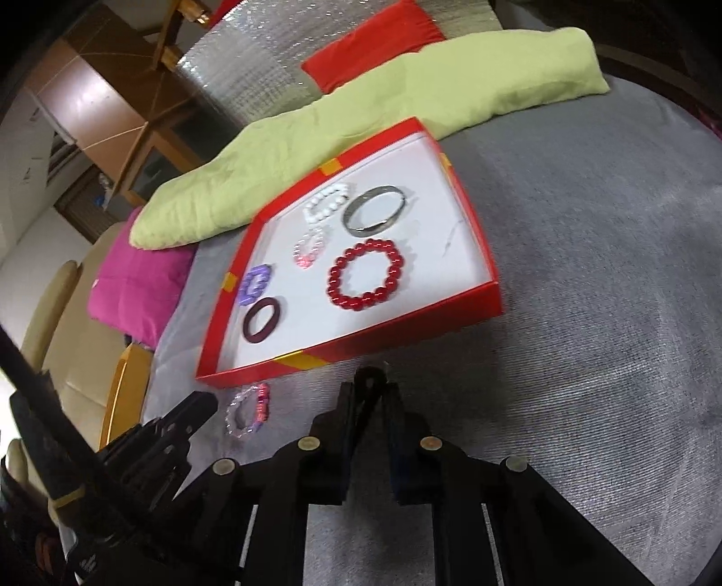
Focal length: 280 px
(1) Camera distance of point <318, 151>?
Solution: 31.5 centimeters.
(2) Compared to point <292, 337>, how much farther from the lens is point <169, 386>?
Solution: 11.5 centimeters.
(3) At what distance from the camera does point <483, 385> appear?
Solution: 12.3 centimeters.
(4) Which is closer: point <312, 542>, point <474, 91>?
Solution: Point <312, 542>.
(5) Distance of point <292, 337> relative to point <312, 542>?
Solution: 15.1 centimeters.
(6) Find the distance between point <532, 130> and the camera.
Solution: 19.9 centimeters.
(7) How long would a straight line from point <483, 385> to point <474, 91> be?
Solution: 32.2 centimeters.
